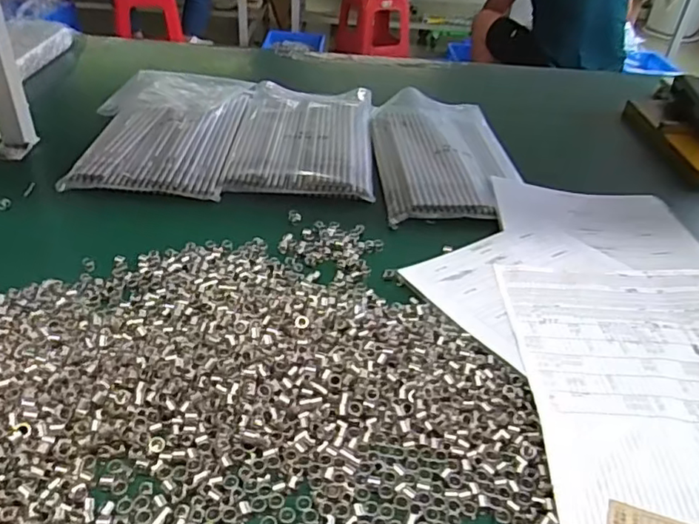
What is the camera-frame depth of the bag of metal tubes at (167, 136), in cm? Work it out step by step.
Opposite edges: (55, 188), (255, 84)
Actual size across the line of sight ~ 30.6 cm
Size in pixels = sqrt((255 - 55)**2 + (188 - 84)**2) = 225 px
Focal length ~ 580 px
Depth = focal length * actual size / size in pixels = 580 * 30.6 / 225 = 78.9 cm
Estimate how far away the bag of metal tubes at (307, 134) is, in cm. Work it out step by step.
Opposite edges: (227, 157), (372, 156)
Actual size across the line of sight ~ 20.4 cm
Size in pixels = sqrt((372 - 227)**2 + (157 - 156)**2) = 145 px
Depth = focal length * actual size / size in pixels = 580 * 20.4 / 145 = 81.6 cm
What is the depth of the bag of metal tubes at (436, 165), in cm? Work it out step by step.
Opposite edges: (377, 170), (517, 171)
Actual size across the line of sight ~ 19.2 cm
Size in pixels = sqrt((517 - 377)**2 + (171 - 170)**2) = 140 px
Depth = focal length * actual size / size in pixels = 580 * 19.2 / 140 = 79.5 cm
